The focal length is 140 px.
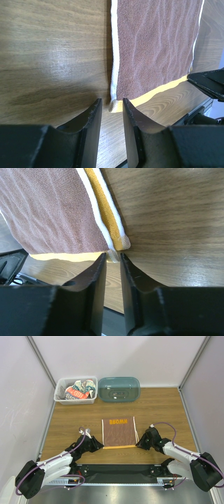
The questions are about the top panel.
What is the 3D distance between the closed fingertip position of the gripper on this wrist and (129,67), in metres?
0.046

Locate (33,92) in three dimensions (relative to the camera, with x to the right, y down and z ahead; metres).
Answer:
(-0.061, 0.007, 0.105)

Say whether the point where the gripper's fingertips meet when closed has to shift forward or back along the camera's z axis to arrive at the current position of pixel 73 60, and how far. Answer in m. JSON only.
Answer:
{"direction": "back", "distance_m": 0.027}

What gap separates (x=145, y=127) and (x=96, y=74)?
0.085m

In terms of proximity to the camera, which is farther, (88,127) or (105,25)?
(105,25)

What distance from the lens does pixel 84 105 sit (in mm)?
141

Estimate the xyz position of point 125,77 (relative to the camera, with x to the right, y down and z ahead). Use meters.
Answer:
(0.016, -0.006, 0.166)

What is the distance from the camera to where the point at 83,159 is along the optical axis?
0.217 feet

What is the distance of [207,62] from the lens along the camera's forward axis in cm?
44.5

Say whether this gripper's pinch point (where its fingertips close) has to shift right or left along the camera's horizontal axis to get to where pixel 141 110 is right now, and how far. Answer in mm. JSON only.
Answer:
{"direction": "right", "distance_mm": 49}

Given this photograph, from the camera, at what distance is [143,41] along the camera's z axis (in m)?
0.176

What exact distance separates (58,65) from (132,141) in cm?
8.4

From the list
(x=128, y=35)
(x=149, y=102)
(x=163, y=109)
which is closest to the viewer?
(x=128, y=35)

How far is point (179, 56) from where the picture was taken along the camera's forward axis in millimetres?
263

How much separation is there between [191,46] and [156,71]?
13.9cm

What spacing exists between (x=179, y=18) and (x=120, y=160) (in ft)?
0.837

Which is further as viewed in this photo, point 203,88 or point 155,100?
point 203,88

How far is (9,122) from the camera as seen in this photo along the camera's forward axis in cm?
9.8

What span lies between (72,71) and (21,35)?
0.149 ft

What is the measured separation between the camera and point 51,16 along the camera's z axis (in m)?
0.102

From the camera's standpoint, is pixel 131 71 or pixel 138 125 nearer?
pixel 138 125

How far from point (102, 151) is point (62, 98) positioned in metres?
0.099

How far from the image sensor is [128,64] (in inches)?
6.45

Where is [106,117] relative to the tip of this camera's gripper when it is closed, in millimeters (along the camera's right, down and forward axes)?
(-5, 25, 19)

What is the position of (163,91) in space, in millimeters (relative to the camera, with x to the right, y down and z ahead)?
(97, 18, 263)

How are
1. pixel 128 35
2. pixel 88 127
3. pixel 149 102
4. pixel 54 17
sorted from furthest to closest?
1. pixel 149 102
2. pixel 128 35
3. pixel 54 17
4. pixel 88 127

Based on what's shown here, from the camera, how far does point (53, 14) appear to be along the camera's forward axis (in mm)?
103
